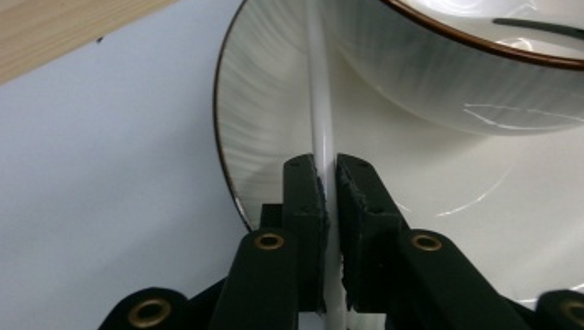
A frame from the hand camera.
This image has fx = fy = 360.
Is the saucer at pixel (274, 130) nearer the camera than the cup at pixel (475, 72), or is it the reverse? -> the cup
Could you estimate how far the spot at (228, 236) is from the camera? No need to be exact. -> 13 cm
distance camera the thin white stick at pixel (319, 88)
No need to be exact. -> 11 cm
